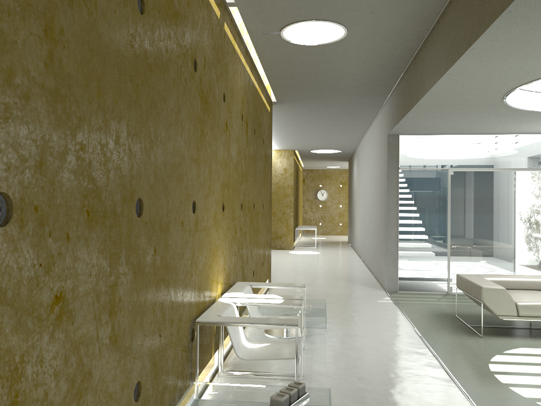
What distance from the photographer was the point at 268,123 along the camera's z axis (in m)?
7.86

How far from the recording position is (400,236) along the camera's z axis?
805 centimetres

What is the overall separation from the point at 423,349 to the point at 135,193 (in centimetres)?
372

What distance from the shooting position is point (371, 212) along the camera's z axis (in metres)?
10.6

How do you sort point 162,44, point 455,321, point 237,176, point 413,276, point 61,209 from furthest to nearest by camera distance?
point 413,276 → point 455,321 → point 237,176 → point 162,44 → point 61,209

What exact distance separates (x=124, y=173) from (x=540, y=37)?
10.2 feet

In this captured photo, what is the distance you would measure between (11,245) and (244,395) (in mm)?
1953

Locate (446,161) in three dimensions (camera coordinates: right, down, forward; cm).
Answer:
(300, -71, 797)

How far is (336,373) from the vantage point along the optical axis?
4105 millimetres

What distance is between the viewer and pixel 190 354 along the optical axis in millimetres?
3229

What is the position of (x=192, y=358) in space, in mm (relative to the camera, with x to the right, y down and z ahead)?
(-547, 1086, 3269)

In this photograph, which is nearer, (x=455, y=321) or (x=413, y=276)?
(x=455, y=321)

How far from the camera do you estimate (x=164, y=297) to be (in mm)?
2673

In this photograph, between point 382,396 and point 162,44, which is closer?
point 162,44

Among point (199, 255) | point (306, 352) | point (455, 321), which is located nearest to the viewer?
point (199, 255)

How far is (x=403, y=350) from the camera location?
476 cm

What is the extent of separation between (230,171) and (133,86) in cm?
243

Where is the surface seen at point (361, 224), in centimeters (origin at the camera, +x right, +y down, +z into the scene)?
(255, 62, 1319)

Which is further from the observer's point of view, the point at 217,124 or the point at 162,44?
the point at 217,124

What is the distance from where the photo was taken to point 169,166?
2746mm

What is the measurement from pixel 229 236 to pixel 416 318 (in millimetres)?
3032

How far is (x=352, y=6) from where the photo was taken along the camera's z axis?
14.1ft

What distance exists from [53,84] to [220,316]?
221 centimetres
